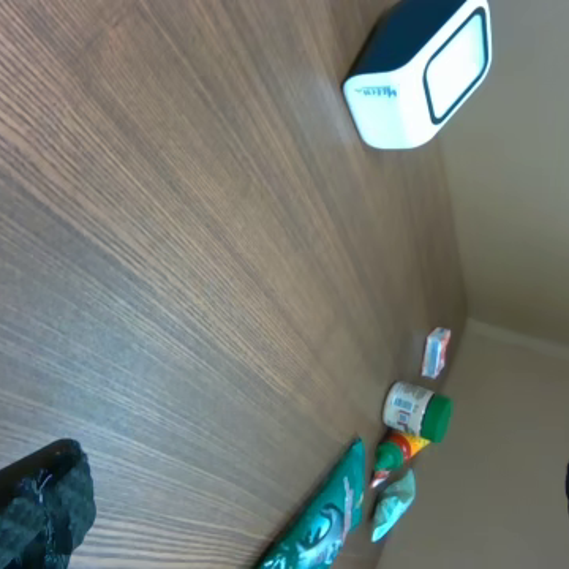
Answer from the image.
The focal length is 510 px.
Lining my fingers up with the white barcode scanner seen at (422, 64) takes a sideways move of 6.6 cm right.
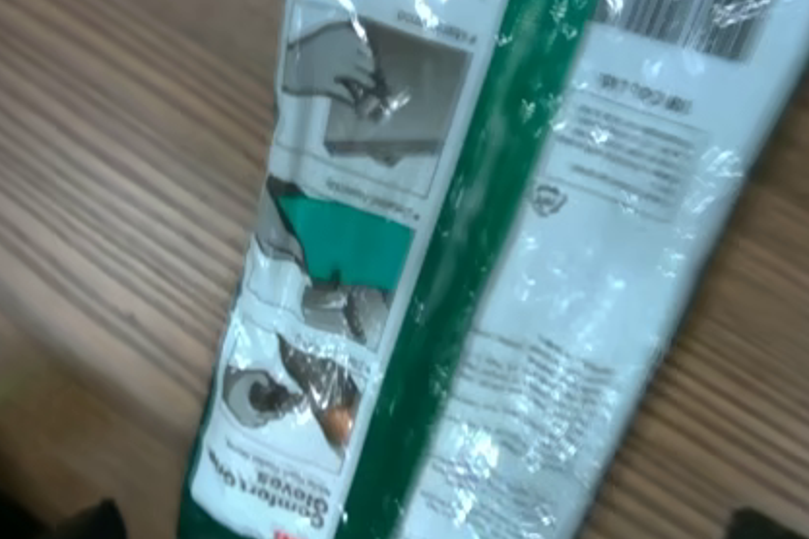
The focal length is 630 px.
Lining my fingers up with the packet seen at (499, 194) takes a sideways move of 2.0 cm right.
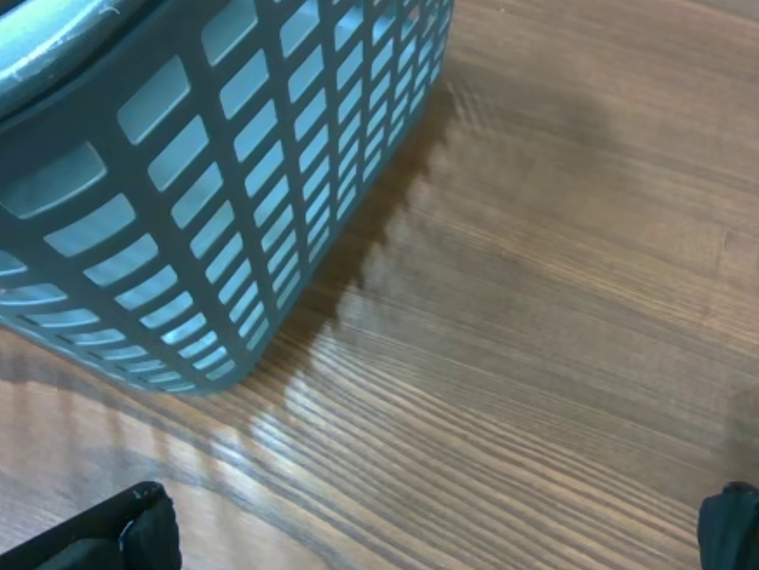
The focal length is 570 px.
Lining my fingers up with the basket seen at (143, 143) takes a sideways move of 8.8 cm left.
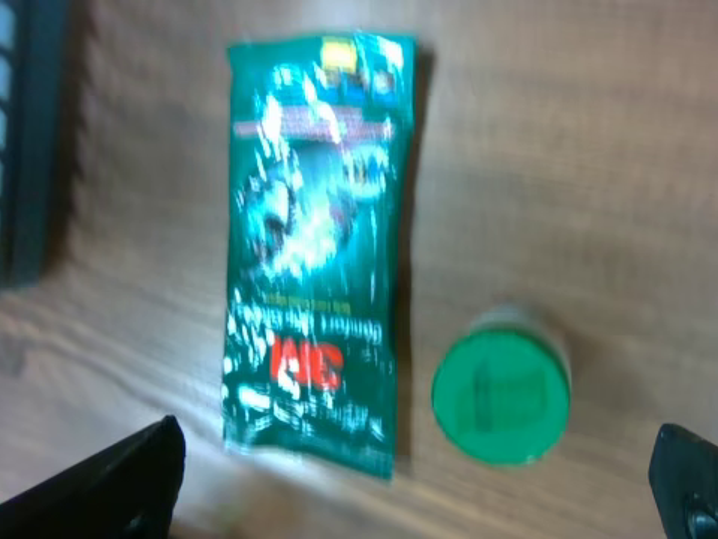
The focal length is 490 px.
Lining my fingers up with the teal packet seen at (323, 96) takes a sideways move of 6.1 cm left.
